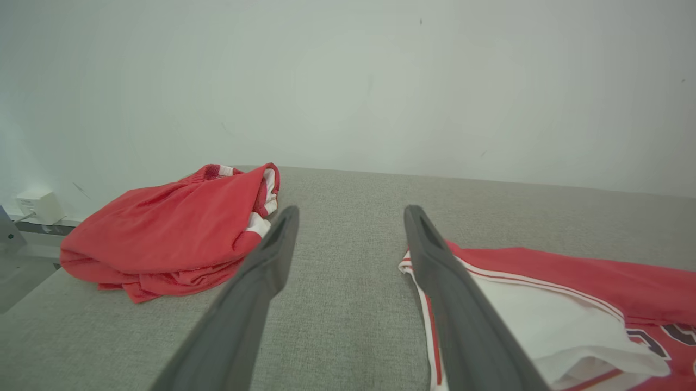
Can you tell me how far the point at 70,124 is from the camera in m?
0.591

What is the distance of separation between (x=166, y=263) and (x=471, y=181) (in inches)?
16.57

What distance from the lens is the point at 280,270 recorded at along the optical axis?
8.6 cm

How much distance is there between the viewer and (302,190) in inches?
14.71

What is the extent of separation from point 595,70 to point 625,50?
62 millimetres

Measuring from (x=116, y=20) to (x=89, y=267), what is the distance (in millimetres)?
558

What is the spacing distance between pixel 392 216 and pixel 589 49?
0.534 metres

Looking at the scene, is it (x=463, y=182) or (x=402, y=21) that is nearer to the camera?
(x=463, y=182)

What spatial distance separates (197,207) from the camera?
0.265 m

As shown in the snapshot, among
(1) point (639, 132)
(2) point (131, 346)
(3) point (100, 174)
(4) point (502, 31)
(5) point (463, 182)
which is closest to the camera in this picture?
(2) point (131, 346)

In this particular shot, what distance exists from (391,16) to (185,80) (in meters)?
0.434

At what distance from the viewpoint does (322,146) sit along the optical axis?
0.589 meters

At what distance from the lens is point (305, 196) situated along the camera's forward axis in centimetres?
35.6

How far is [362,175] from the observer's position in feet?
1.399

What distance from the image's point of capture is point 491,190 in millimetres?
400

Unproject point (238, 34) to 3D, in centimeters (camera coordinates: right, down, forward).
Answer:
(-21.5, -33.3, 49.4)

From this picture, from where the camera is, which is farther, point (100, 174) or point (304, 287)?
point (100, 174)

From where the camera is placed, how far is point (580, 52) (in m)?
0.479

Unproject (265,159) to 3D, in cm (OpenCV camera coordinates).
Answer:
(-19.8, -11.1, 60.9)

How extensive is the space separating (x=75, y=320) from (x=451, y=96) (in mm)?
627

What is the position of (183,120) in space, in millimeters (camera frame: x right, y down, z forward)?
(-373, -194, 575)

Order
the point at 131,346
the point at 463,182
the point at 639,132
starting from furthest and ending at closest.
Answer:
1. the point at 639,132
2. the point at 463,182
3. the point at 131,346

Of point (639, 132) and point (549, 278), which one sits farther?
point (639, 132)
